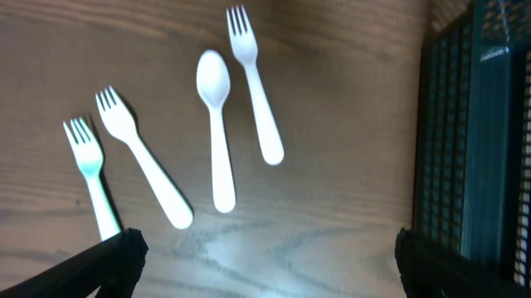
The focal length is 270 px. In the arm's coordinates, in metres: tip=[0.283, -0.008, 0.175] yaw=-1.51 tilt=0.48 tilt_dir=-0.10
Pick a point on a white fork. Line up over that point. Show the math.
White fork: at (117, 117)
Going straight down, the gripper lands at: (252, 184)
Gap right in the picture ≈ -0.133 m
Gap up in the picture ≈ 0.066 m
Picture right, in the arm's axes = (cos(yaw), sin(yaw)) = (cos(-1.51), sin(-1.51)) = (0.061, -0.998)
Picture up, in the arm's axes = (-sin(yaw), cos(yaw)) = (0.998, 0.061)
Move = gap right × picture right + gap up × picture up = -0.133 × (0.061, -0.998) + 0.066 × (0.998, 0.061) = (0.058, 0.137) m
Goal = tip + move = (0.283, -0.008) + (0.058, 0.137) = (0.341, 0.129) m
Length of the move = √(0.058² + 0.137²) = 0.149 m
Lined up before moving (within 0.02 m)? 0.149 ≥ 0.02, so no
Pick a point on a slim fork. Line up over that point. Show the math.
Slim fork: at (84, 143)
Going straight down, the gripper lands at: (252, 184)
Gap right in the picture ≈ -0.167 m
Gap up in the picture ≈ 0.040 m
Picture right, in the arm's axes = (cos(yaw), sin(yaw)) = (cos(-1.51), sin(-1.51)) = (0.061, -0.998)
Picture up, in the arm's axes = (-sin(yaw), cos(yaw)) = (0.998, 0.061)
Move = gap right × picture right + gap up × picture up = -0.167 × (0.061, -0.998) + 0.040 × (0.998, 0.061) = (0.030, 0.169) m
Goal = tip + move = (0.283, -0.008) + (0.030, 0.169) = (0.313, 0.161) m
Length of the move = √(0.030² + 0.169²) = 0.172 m
Lined up before moving (within 0.02 m)? 0.172 ≥ 0.02, so no
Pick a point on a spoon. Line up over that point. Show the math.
Spoon: at (212, 79)
Going straight down, the gripper lands at: (252, 184)
Gap right in the picture ≈ -0.041 m
Gap up in the picture ≈ 0.106 m
Picture right, in the arm's axes = (cos(yaw), sin(yaw)) = (cos(-1.51), sin(-1.51)) = (0.061, -0.998)
Picture up, in the arm's axes = (-sin(yaw), cos(yaw)) = (0.998, 0.061)
Move = gap right × picture right + gap up × picture up = -0.041 × (0.061, -0.998) + 0.106 × (0.998, 0.061) = (0.103, 0.047) m
Goal = tip + move = (0.283, -0.008) + (0.103, 0.047) = (0.386, 0.039) m
Length of the move = √(0.103² + 0.047²) = 0.113 m
Lined up before moving (within 0.02 m)? 0.113 ≥ 0.02, so no
